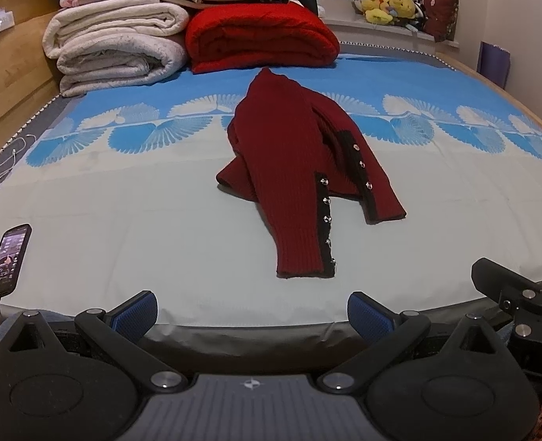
is the dark red knit cardigan at (294, 165) nearer to camera compared to pixel (326, 330)
Reply YES or NO.
NO
Which one's further back, pixel (44, 352) or the phone at (9, 259)?
phone at (9, 259)
Is pixel (474, 136) nearer the camera than pixel (237, 32), or is it the reverse?
pixel (474, 136)
I want to know how far pixel (338, 83) is from the camera. I need it in centimeters. Number only.
94.1
How far off is pixel (73, 26) from whoever took this picture? I need it in centimeters. Number only.
78.4
What's the distance to pixel (275, 205) from the camera position? I need it in centimeters. Number only.
45.2
how far apart the dark red knit cardigan at (294, 165) and pixel (326, 330)
I need it in centimeters. Number only.
26.9
